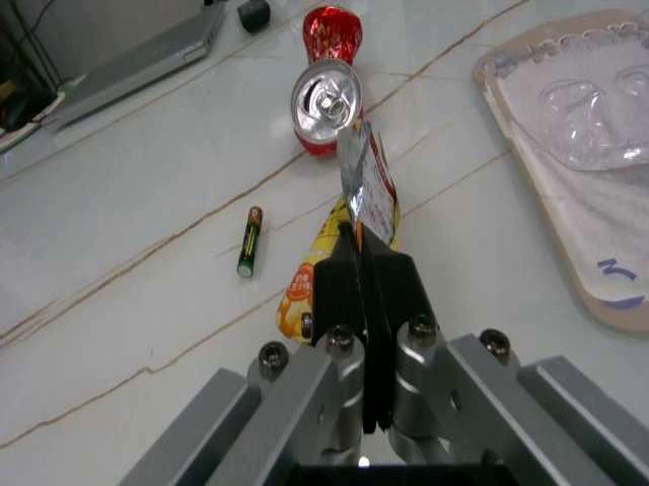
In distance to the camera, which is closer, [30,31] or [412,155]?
[412,155]

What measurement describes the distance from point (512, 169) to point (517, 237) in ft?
0.132

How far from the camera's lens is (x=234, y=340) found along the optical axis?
191 millimetres

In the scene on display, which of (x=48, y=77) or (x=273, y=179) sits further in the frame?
(x=48, y=77)

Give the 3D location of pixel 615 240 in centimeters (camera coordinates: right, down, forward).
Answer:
(13.1, -0.2, 14.2)

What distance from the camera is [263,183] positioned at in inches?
10.60

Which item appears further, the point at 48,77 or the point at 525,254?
the point at 48,77

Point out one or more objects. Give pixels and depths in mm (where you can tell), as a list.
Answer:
- yellow wrapper (322, 246)
- red can (327, 95): 242 mm
- battery (248, 241): 215 mm

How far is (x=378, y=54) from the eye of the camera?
12.87 inches

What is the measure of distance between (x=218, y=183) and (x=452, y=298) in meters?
0.212

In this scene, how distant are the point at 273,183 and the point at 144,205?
141 millimetres

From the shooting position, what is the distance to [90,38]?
214.6 cm

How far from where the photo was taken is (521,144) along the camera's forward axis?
189 millimetres

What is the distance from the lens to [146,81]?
51.8 cm

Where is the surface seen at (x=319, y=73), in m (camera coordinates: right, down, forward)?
(0.001, -0.098, 0.247)

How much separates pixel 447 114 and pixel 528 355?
5.86 inches

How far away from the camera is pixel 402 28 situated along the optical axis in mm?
342

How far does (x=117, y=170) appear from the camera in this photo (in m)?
0.384
